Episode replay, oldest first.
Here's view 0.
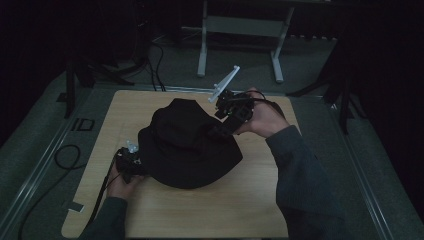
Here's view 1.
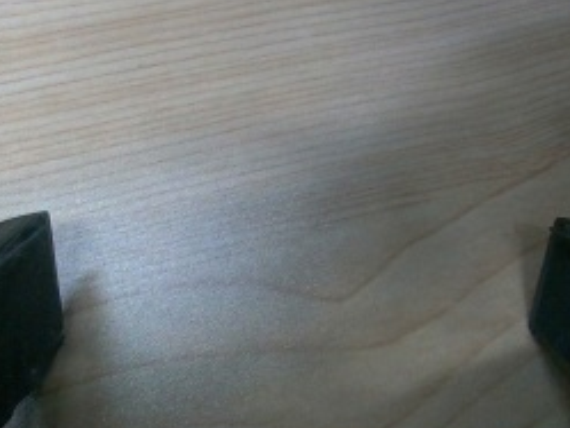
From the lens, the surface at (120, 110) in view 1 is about 14.3 cm away.
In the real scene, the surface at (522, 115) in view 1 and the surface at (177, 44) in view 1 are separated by 11.0 cm, point to point.
